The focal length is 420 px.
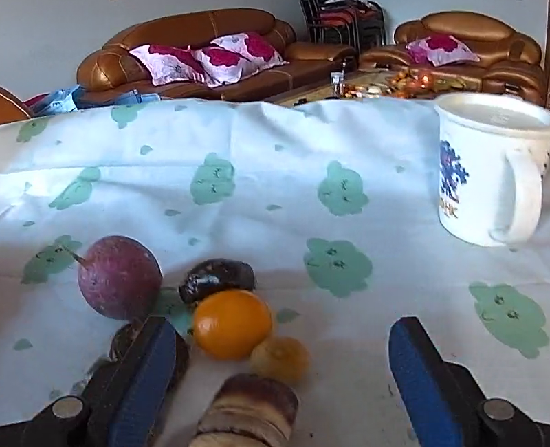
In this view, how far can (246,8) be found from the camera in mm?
3526

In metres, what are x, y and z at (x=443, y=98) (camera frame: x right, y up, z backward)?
(0.129, 0.095, -0.297)

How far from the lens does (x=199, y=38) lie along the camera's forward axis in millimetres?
2854

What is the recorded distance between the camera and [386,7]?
12.572 feet

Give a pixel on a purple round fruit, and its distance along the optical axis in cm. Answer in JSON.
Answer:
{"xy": [118, 278], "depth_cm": 21.9}

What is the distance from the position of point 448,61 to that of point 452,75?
515 millimetres

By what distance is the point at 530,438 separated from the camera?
61mm

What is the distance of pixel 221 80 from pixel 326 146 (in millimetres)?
2328

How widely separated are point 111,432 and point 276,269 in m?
0.210

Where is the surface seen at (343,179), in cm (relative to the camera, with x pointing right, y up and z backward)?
(6.2, 4.0, -38.0)

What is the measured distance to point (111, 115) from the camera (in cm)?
44.2

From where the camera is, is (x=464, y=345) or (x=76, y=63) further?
(x=76, y=63)

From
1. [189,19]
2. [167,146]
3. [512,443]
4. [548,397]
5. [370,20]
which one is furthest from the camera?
[370,20]

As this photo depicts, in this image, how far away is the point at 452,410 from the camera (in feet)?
0.242

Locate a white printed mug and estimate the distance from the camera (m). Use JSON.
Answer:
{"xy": [489, 168], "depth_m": 0.254}

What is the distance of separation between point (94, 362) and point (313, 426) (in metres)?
0.124

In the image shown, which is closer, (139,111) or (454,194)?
(454,194)

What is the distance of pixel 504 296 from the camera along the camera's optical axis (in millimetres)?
237

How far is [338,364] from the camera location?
20.5 centimetres
